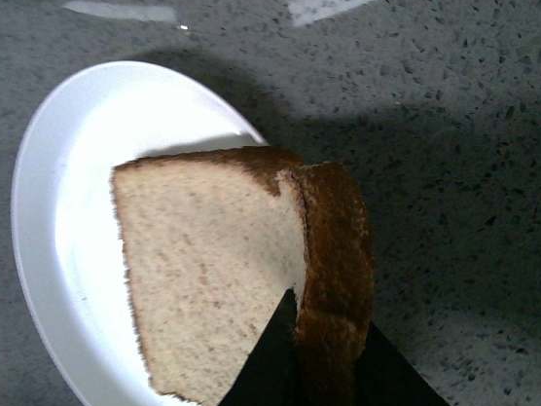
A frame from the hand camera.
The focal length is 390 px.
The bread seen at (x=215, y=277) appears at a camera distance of 6in.
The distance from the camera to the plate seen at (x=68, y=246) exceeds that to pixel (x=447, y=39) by 4in.
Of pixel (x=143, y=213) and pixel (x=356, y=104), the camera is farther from pixel (x=143, y=213).
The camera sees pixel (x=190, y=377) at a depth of 7in.
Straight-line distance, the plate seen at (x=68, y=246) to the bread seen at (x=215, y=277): 5in.
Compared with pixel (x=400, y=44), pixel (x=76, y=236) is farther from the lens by 4in.
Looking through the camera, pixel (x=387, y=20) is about 5in away.
